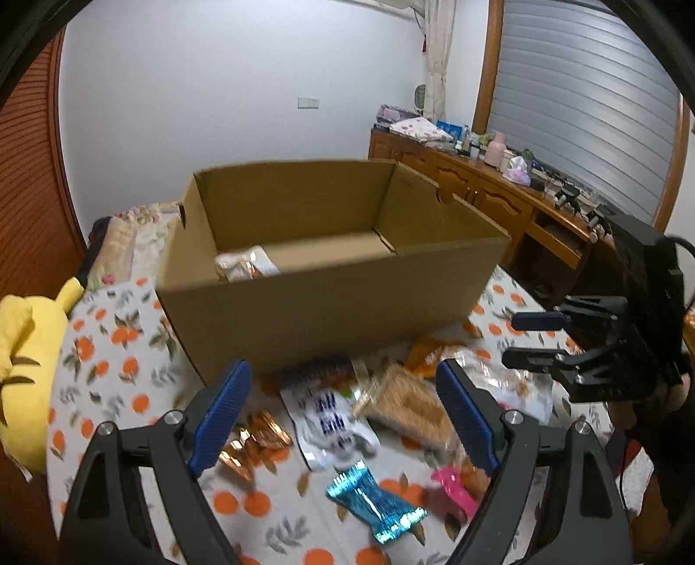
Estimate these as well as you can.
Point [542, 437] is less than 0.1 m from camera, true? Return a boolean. True
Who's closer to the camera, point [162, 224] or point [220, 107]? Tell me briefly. Of point [162, 224] and point [220, 107], the lower depth value goes to point [162, 224].
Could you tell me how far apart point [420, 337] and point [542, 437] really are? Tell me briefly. Point [420, 337] and point [542, 437] sit about 0.227 m from each other.
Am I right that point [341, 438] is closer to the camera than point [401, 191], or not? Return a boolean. True
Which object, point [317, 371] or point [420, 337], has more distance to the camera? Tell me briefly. Depth comparison of point [317, 371] and point [420, 337]: the farther is point [420, 337].
